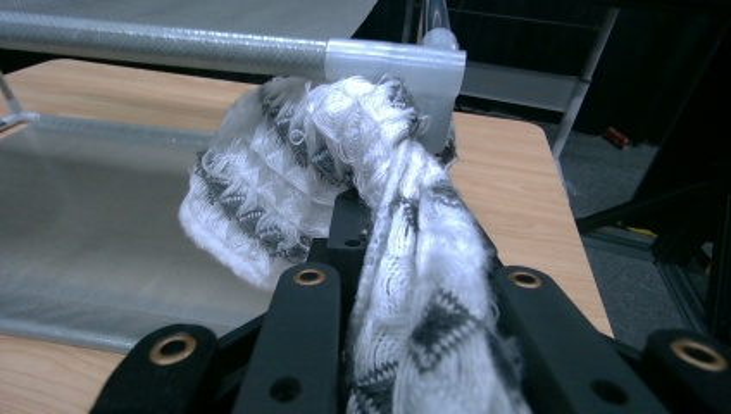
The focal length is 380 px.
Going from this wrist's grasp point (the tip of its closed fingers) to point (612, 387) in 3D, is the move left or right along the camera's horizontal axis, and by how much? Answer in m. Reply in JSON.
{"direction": "right", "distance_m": 0.025}

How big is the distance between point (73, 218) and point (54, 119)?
8.91 inches

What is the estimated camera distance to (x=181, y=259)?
11.48 inches

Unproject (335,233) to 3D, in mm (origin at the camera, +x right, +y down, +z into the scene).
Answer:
(-7, 6, 88)

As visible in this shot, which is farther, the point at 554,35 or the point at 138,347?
the point at 554,35

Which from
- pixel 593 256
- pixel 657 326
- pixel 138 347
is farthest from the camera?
pixel 593 256

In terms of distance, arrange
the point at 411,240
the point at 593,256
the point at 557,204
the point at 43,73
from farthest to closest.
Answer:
1. the point at 593,256
2. the point at 43,73
3. the point at 557,204
4. the point at 411,240

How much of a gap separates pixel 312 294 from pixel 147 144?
0.443m

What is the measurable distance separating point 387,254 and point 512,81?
169.0 centimetres

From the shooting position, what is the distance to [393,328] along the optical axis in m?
0.071

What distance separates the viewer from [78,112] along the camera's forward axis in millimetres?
485

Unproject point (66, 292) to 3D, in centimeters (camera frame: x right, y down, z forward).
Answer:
(-21.1, 6.1, 26.3)

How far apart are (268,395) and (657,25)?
6.903 ft

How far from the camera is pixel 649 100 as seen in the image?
1.732 m

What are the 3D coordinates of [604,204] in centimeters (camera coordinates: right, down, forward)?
(93.9, -0.9, 146.0)

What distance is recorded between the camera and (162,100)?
1.726 feet

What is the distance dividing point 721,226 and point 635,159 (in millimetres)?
859

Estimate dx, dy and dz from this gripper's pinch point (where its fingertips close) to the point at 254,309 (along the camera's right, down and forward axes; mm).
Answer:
(-85, 64, 146)

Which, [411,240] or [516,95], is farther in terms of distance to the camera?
[516,95]

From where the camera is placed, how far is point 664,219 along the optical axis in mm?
1200

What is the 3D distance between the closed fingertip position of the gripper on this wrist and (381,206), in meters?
0.025

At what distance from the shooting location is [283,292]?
69 millimetres

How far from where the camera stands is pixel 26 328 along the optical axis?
239mm

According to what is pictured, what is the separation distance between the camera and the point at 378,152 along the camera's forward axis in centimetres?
9.5

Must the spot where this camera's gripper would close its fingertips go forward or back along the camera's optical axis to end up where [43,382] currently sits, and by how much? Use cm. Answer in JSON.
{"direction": "forward", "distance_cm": 10.1}

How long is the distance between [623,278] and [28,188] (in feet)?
4.564

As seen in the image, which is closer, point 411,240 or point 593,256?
point 411,240
